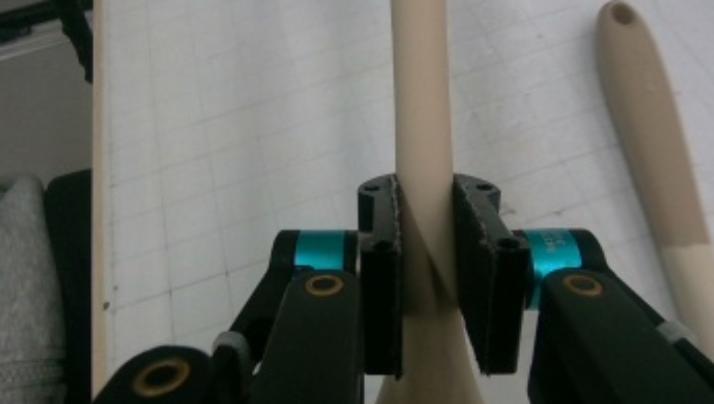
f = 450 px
Input: Who is nearer to the camera, the point at (441, 79) or the point at (510, 342)?
A) the point at (510, 342) B) the point at (441, 79)
Output: A
Input: what depth is the point at (212, 166) at
A) 29.8 cm B) 20.5 cm
Output: B
Input: Depth of the point at (599, 307) from the viewer?
A) 11.7 cm B) 3.2 cm C) 6.1 cm D) 1.6 cm
Output: C
Input: Checking: how far is the point at (477, 233) from my camera right now?
A) 17.1 cm B) 2.1 cm C) 4.2 cm D) 8.4 cm
Output: D
Input: I need the actual distance from the point at (599, 307) to the point at (212, 166), not the on-screen one.
A) 2.6 cm B) 17.7 cm C) 9.3 cm D) 4.9 cm
Output: B
Input: what depth is the point at (696, 21) at
A) 20.0 cm B) 4.4 cm C) 9.3 cm
Output: A
